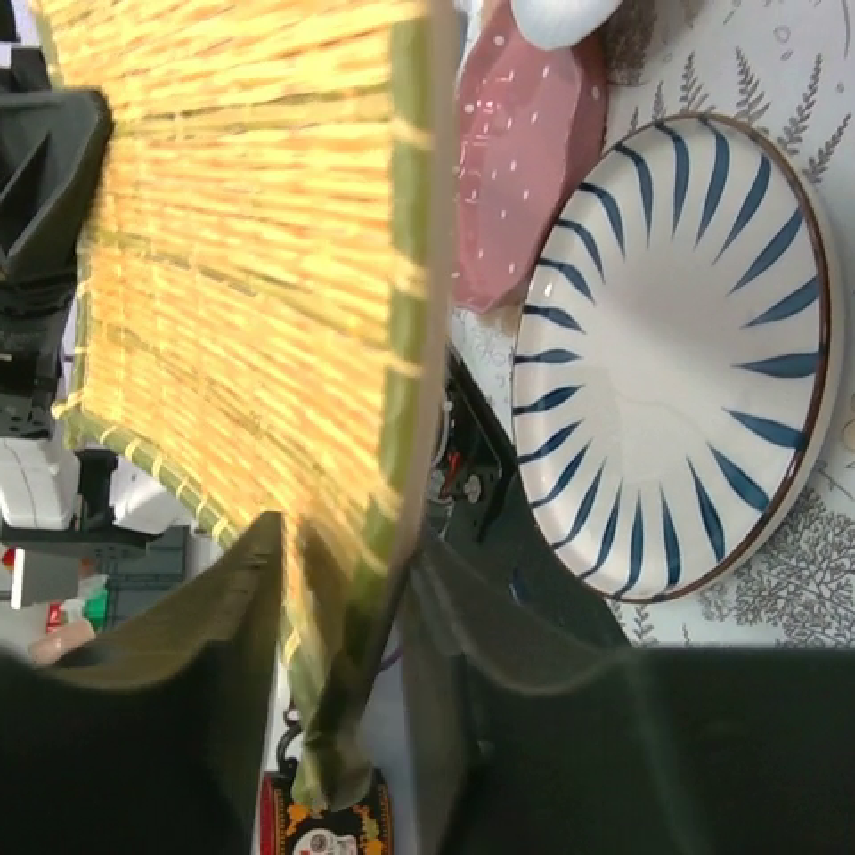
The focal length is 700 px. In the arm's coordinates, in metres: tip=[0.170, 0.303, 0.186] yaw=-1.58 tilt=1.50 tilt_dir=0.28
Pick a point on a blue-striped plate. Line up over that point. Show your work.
Blue-striped plate: pixel (679, 339)
Spot straight below the gripper: right of the image
Offset right in the image: about -0.066 m
Offset up in the image: about 0.106 m
Image right, in the arm's axes = (cos(yaw), sin(yaw)) = (cos(-1.58), sin(-1.58)) = (-0.009, -1.000)
Image up, in the arm's axes = (-sin(yaw), cos(yaw)) = (1.000, -0.009)
Move = offset right * image right + offset up * image up = -0.066 * (-0.009, -1.000) + 0.106 * (1.000, -0.009) = (0.107, 0.065) m
New position = tip + move = (0.170, 0.303) + (0.107, 0.065) = (0.277, 0.368) m
Distance to move = sqrt(0.107^2 + 0.065^2) = 0.125 m
Already lined up (within 0.02 m)? 0.125 >= 0.02, so no
